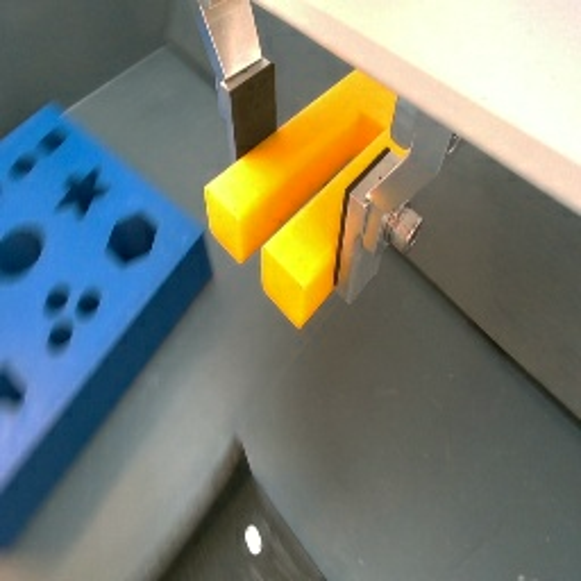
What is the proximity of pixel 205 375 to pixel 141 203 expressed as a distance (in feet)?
0.427

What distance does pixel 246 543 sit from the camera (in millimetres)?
248

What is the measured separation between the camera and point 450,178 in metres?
0.315

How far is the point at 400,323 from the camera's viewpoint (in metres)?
0.323

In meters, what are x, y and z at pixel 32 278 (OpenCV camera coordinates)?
(-0.206, -0.008, 0.288)

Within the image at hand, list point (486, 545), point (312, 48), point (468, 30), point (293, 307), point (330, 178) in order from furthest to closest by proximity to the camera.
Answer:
1. point (312, 48)
2. point (486, 545)
3. point (330, 178)
4. point (293, 307)
5. point (468, 30)

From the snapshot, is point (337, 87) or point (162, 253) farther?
point (162, 253)

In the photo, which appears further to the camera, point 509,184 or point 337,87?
point 509,184

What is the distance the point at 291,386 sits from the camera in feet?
0.988

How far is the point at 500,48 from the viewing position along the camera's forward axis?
61mm

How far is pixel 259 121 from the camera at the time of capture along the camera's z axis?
0.485 ft

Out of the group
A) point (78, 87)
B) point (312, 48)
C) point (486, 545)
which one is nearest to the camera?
point (486, 545)

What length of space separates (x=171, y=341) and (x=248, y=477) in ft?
0.388

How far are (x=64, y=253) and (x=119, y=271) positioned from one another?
0.173ft

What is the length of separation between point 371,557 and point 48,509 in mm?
241

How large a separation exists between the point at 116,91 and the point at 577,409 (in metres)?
0.557

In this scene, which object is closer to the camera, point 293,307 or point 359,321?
point 293,307

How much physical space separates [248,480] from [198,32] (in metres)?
0.426

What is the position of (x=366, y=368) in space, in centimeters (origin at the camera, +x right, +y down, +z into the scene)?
(7.1, 5.1, 30.6)

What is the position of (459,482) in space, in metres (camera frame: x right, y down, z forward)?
(0.134, 0.110, 0.269)

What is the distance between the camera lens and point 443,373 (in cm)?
30.4

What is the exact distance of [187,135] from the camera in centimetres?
42.8

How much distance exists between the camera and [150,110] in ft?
1.469
